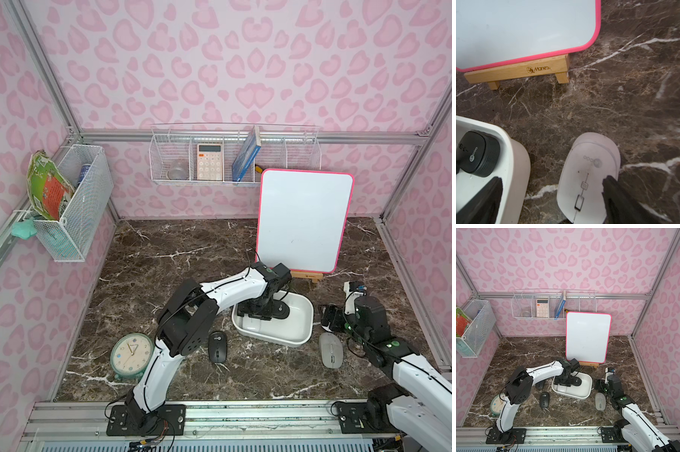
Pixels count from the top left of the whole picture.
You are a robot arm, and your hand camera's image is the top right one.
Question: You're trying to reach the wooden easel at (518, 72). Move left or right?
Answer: left

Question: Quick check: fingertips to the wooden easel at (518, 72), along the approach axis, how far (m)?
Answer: 0.138

